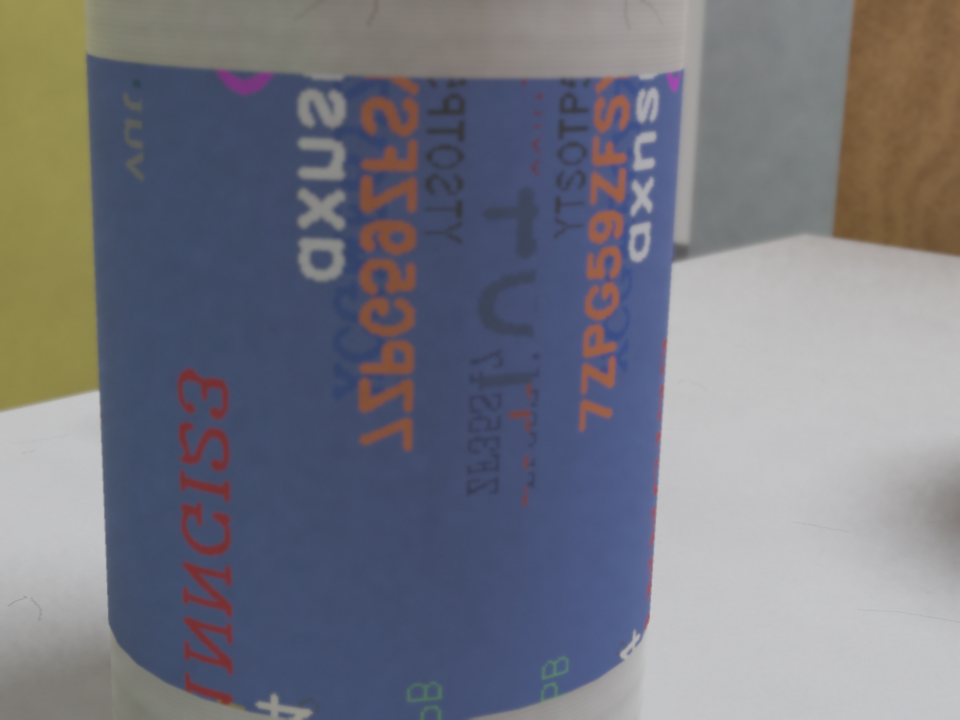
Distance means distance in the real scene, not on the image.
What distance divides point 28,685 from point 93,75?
0.08 meters

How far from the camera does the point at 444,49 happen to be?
0.402 feet

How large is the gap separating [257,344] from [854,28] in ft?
1.47

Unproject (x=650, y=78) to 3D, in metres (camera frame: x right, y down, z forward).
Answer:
(0.016, -0.026, 0.136)

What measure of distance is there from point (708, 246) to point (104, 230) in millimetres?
2901

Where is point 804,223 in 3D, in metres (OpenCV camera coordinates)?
(0.633, -0.266, 2.835)

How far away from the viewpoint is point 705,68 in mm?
2921

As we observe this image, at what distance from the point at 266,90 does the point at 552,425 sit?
40 millimetres

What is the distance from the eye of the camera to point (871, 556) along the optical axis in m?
0.22

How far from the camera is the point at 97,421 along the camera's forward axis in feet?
0.91

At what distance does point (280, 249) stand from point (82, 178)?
54.0cm

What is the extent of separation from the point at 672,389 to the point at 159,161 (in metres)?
0.19

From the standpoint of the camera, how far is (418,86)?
12.3 centimetres

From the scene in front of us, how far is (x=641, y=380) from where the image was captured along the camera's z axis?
0.14m

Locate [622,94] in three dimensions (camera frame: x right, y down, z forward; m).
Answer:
(0.013, -0.024, 0.132)

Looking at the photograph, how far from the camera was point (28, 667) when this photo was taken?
17.9 centimetres

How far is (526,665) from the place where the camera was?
0.14m

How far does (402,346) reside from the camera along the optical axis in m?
0.13
